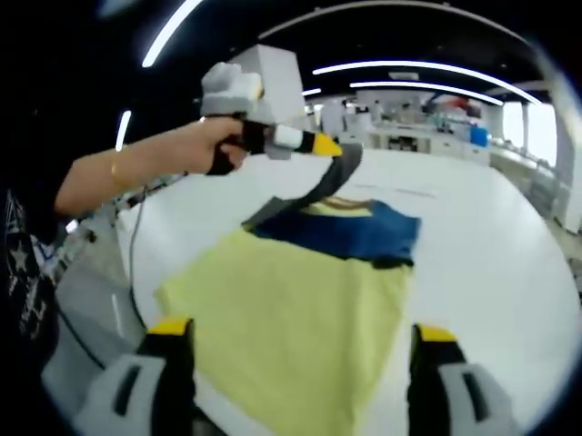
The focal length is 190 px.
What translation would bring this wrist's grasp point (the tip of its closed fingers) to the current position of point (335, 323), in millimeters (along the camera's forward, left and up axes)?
(63, -28, -41)

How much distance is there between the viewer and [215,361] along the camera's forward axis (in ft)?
0.552

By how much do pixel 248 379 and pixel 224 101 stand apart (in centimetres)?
29.5

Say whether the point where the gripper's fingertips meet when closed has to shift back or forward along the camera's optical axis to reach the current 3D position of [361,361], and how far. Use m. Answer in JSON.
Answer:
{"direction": "forward", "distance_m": 0.022}

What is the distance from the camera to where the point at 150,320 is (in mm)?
221

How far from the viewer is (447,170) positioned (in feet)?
1.843

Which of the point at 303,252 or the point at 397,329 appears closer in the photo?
the point at 397,329

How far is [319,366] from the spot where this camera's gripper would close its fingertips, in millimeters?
77

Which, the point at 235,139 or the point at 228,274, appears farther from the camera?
the point at 228,274

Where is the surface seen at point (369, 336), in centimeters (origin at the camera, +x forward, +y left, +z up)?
(16.9, -7.3, -10.5)

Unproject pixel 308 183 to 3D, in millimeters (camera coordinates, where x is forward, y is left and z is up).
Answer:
(603, -32, 169)

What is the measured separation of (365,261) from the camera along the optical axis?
262 millimetres

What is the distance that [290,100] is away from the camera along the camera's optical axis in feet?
8.266

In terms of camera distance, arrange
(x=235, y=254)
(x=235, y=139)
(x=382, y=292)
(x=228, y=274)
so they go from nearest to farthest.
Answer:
(x=235, y=139) → (x=382, y=292) → (x=228, y=274) → (x=235, y=254)

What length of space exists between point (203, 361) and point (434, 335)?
0.227m

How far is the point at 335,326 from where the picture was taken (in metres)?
0.188

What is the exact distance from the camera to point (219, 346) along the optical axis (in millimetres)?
185

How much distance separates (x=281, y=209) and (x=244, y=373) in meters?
0.362

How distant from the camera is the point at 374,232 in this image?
1.027ft

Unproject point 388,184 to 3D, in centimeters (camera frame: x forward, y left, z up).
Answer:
(49.4, -25.8, 14.5)

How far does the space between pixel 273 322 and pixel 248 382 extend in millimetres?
80

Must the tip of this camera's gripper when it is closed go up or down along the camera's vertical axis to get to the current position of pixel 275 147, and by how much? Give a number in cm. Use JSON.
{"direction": "up", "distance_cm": 15.5}

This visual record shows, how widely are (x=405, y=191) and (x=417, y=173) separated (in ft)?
0.623

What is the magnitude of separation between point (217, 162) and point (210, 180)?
94.7 cm

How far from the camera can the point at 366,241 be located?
29.5 cm

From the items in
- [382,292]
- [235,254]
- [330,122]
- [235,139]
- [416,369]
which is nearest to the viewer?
[416,369]
